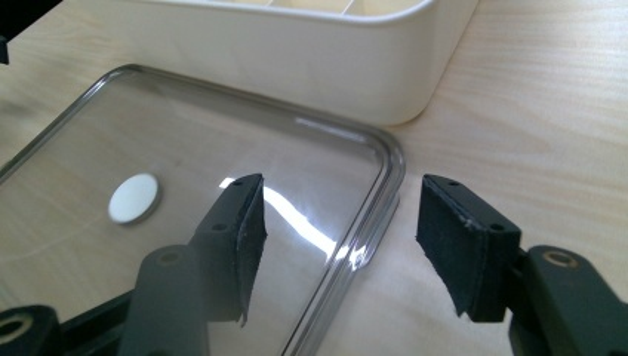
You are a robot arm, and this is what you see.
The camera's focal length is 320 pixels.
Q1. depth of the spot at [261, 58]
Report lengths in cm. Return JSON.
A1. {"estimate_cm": 19}

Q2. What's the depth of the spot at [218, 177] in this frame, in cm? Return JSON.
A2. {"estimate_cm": 21}

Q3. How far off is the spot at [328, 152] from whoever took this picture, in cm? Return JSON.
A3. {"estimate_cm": 20}

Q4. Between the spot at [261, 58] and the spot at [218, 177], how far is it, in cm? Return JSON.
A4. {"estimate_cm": 8}

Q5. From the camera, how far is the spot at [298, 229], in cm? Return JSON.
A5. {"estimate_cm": 18}

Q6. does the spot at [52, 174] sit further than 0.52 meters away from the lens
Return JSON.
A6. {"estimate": false}

